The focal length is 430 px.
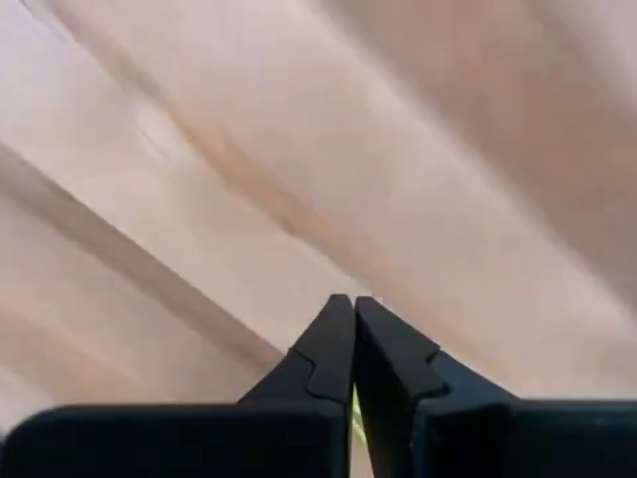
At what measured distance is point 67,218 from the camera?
0.130 metres

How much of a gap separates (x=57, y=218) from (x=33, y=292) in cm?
2.8

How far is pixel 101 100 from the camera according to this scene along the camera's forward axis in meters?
0.120

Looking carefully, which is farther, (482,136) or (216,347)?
(216,347)

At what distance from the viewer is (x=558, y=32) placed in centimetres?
11.7

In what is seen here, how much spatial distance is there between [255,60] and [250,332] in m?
0.085

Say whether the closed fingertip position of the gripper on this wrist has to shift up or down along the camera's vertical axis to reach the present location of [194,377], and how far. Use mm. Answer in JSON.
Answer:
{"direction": "down", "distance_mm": 30}

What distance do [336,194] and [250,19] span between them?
0.054 m

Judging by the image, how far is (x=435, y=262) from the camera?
139mm

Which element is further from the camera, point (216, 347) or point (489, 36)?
point (216, 347)

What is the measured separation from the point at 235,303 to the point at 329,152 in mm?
58

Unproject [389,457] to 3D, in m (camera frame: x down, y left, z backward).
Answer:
(0.037, -0.012, -0.072)

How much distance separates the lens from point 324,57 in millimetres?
118

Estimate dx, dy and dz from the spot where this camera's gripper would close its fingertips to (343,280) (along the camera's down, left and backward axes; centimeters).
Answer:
(-0.5, 0.2, -3.1)

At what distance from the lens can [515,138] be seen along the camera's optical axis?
0.416 feet

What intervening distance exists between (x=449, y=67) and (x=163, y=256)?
0.335 feet

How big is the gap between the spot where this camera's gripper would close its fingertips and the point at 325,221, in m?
0.035

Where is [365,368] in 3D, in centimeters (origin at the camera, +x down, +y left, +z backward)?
(2.6, -0.9, -8.5)

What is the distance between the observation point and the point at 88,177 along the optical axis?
12.7 centimetres

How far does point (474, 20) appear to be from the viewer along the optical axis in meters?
0.116

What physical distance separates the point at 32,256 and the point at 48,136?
1.54 inches

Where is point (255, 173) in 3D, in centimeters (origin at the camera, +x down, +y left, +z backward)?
(-2.0, 1.9, -12.8)

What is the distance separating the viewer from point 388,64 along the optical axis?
119 millimetres

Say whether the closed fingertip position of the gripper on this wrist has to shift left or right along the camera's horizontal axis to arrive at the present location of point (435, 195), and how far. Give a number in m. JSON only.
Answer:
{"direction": "right", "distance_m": 0.026}

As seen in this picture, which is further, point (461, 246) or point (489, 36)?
point (461, 246)
